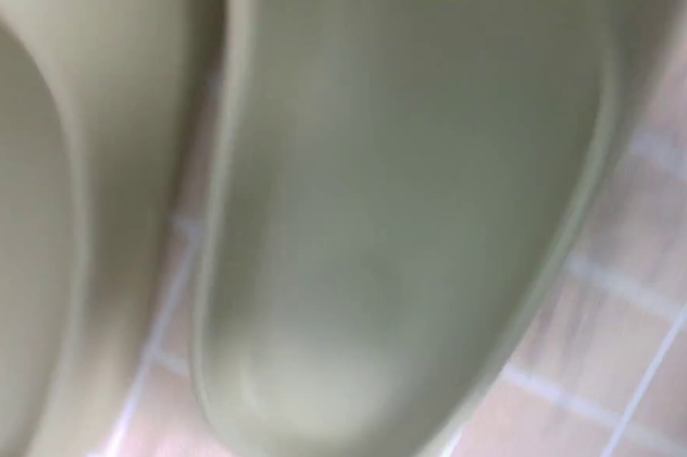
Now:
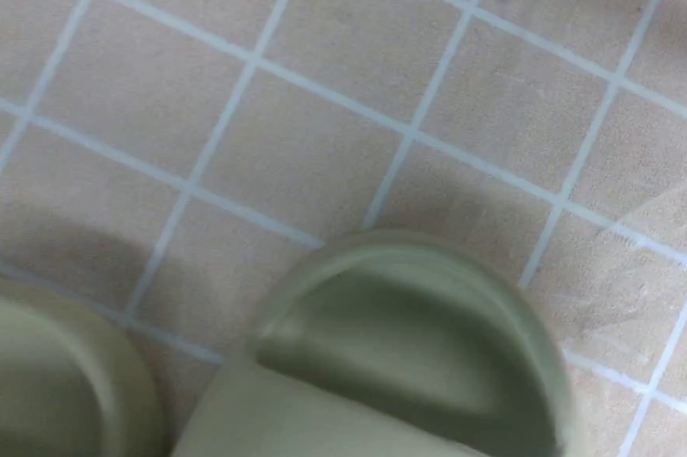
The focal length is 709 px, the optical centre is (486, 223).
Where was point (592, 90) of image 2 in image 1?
out of view
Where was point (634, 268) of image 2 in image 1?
out of view
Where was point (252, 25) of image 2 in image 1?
out of view
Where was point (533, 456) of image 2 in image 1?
out of view
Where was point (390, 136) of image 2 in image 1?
out of view
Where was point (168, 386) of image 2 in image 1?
out of view
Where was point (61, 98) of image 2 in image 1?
out of view
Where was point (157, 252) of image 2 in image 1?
out of view
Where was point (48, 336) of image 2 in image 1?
out of view
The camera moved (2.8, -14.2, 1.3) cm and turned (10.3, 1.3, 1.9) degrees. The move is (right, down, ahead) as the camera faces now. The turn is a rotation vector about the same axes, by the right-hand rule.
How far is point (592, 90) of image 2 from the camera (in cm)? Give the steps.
Match in image 1: out of view, so can't triangulate
Depth by eye ≈ 20.7 cm
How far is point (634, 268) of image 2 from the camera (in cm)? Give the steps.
Match in image 1: out of view, so can't triangulate
Depth by eye ≈ 20.8 cm
